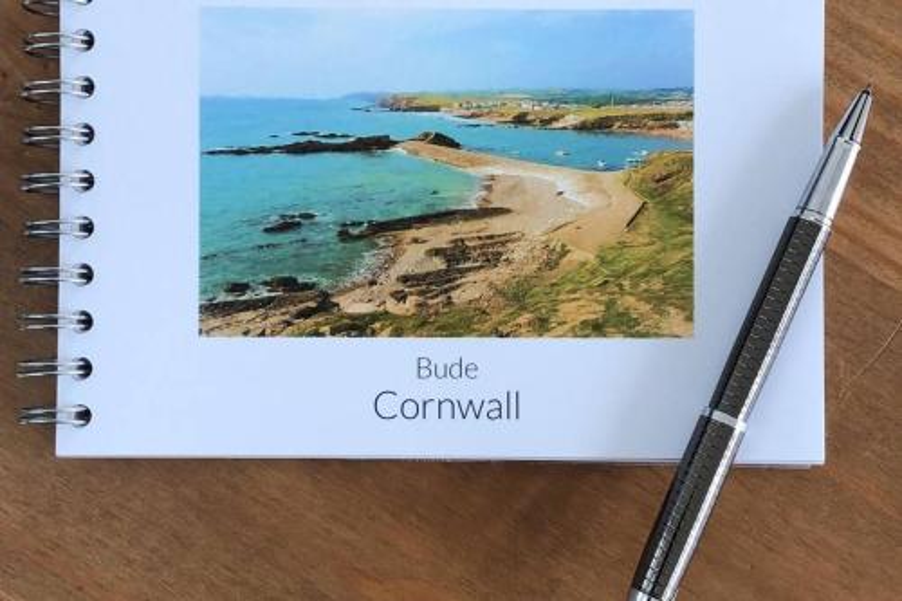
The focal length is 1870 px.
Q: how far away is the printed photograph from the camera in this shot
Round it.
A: 36 cm.
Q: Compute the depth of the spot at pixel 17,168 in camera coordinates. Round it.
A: 37 cm.
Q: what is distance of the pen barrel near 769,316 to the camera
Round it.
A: 35 cm.
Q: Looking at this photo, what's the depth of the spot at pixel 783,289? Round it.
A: 35 cm.
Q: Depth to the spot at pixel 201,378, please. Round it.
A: 36 cm.
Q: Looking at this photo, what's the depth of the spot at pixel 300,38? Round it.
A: 36 cm.
